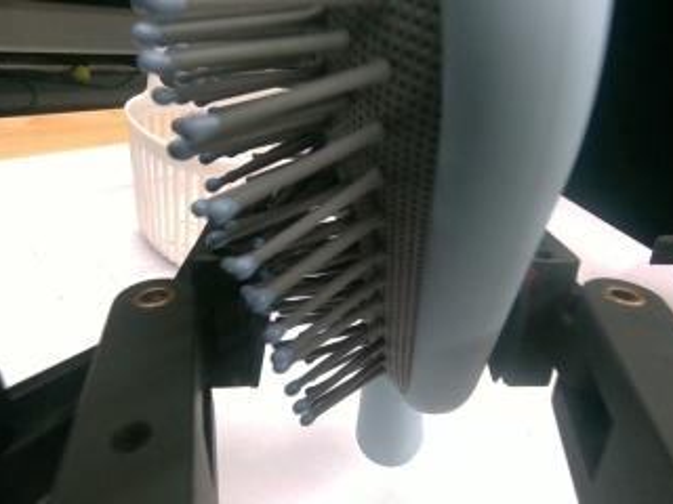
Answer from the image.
[request] What's the camera's distance to the point at (266, 475), in cm? Answer in a sentence.
[reply] I'd estimate 21.8 cm.
[request] Find the distance between the point at (179, 261) and the camera. In cm, please. Tell me briefly.
[reply] About 29.7 cm.
[request] Depth estimate for the point at (566, 309), please. In cm, please. Tell me briefly.
[reply] Around 8.6 cm.
[request] How far off is the point at (106, 19) from the point at (179, 261), in cm? Tell me briefly.
[reply] Estimated: 157.0 cm.
[request] Give the 3D distance separating the point at (49, 76) and the point at (566, 309). In cm, please. Tell me briefly.
[reply] Approximately 220.4 cm.
[request] Could you work out the distance between the point at (438, 448) and the point at (266, 475), in cm? Tell me briefly.
[reply] 9.8 cm
[request] What's the camera's distance to the point at (49, 76), in cm? Tell me briefly.
[reply] Maybe 180.7 cm.
